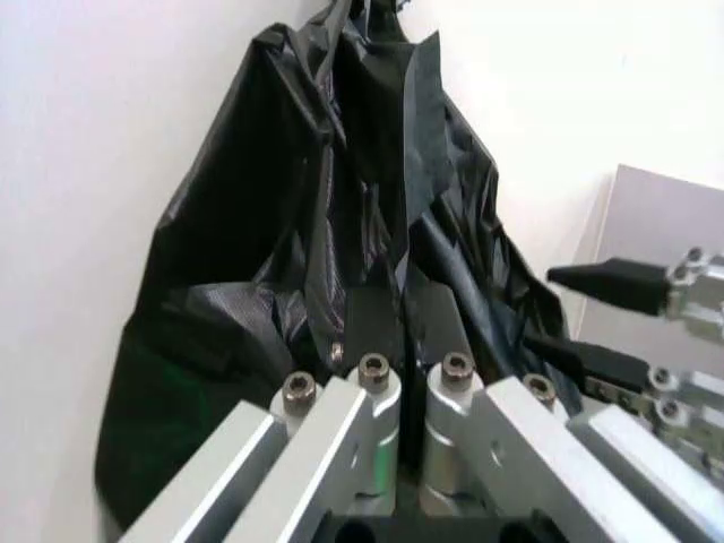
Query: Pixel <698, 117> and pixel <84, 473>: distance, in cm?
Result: The real-world distance between pixel <698, 117> and pixel <84, 473> is approximately 102.8 cm.
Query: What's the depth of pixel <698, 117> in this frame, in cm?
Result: The z-distance from the camera to pixel <698, 117> is 69.0 cm.
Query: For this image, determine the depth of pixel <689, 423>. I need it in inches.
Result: From the lens, pixel <689, 423> is about 6.6 in away.
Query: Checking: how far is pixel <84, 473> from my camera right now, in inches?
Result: From the lens, pixel <84, 473> is about 13.2 in away.
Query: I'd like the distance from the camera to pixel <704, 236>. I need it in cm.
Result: Looking through the camera, pixel <704, 236> is about 51.5 cm away.
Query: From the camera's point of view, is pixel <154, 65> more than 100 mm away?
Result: Yes
